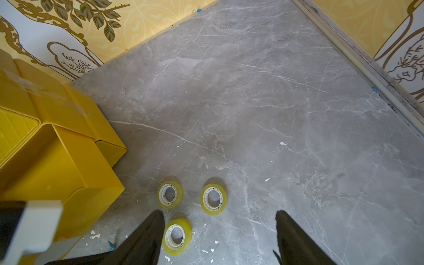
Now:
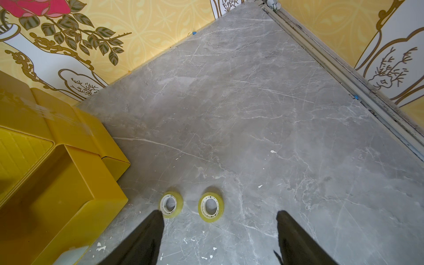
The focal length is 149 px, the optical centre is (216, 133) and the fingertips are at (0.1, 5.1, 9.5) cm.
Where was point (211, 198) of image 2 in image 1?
[214, 190]
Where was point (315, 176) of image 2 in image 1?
[327, 171]
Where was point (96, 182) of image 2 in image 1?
[88, 168]
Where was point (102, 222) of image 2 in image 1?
[96, 210]
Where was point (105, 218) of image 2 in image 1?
[98, 206]
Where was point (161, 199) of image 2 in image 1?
[160, 189]
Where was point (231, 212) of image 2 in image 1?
[235, 205]
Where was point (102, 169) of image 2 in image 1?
[96, 154]
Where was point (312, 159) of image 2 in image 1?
[325, 153]
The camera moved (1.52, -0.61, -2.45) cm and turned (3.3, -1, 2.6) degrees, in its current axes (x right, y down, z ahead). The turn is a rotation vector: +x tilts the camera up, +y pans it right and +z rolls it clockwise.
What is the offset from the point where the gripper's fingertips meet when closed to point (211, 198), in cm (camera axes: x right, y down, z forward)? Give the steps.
Same point in image 1: (214, 190)
Lens distortion: small
Without the rotation = (214, 190) rotated by (-3.3, 1, -2.6) degrees = (219, 200)
Shift in x = 219 - 211 = 8 px, too small to triangulate
Depth ≈ 28.3 cm
Right of the camera ≈ -0.9 cm
Down from the camera ≈ 11.5 cm
From the fingertips = (right, down, depth) - fingertips = (-0.9, 11.5, 28.3) - (0.1, 5.1, 9.5) = (-1.0, 6.4, 18.8) cm
Between the fingers? no
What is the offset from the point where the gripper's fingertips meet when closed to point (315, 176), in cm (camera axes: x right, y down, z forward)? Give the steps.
Same point in image 1: (327, 171)
Lens distortion: small
Without the rotation = (327, 171) rotated by (-3.3, 1, -2.6) degrees = (335, 176)
Shift in x = 335 - 315 = 20 px
Pixels from centre = 335 - 216 = 119 px
Depth = (focal length * move right - pixels from centre * move ahead) / shift = (149 * 1.52 - 119 * (-2.45)) / 20 = (226.48 - (-291.55)) / 20 = 518.03 / 20 = 25.9 cm
Right of the camera ≈ 17.1 cm
Down from the camera ≈ 6.9 cm
From the fingertips = (right, down, depth) - fingertips = (17.1, 6.9, 25.9) - (0.1, 5.1, 9.5) = (17.0, 1.8, 16.4) cm
Between the fingers? no
